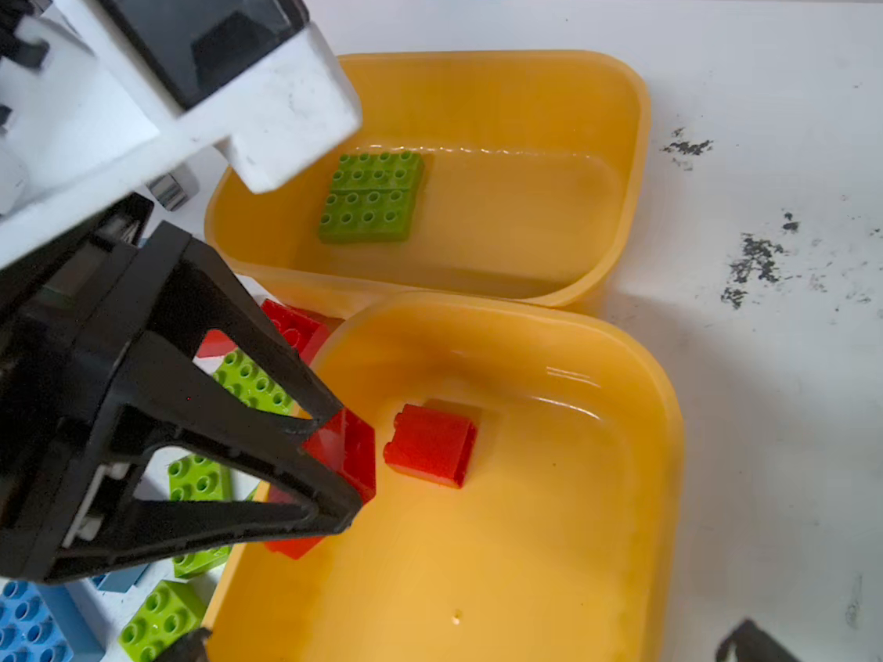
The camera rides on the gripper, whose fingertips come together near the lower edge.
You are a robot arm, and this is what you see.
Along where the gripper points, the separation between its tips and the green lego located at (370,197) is 12 in.
